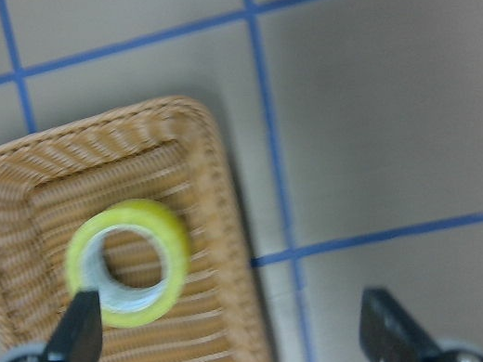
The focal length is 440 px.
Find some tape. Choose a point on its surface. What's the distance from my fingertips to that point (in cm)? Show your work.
Where the fingertips would meet: at (230, 298), depth: about 15.9 cm
Tape: at (128, 306), depth: about 40.5 cm
Forward = object depth - fingertip depth = 40.5 - 15.9 = 24.6 cm
Right of the fingertips: about -7.7 cm
Down from the fingertips: about 6.7 cm
Total distance = sqrt(forward^2 + right^2 + down^2) = sqrt(24.6^2 + (-7.7)^2 + 6.7^2) = 26.6 cm
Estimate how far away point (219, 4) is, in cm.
41.1
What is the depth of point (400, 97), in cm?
40.7
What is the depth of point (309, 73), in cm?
41.2
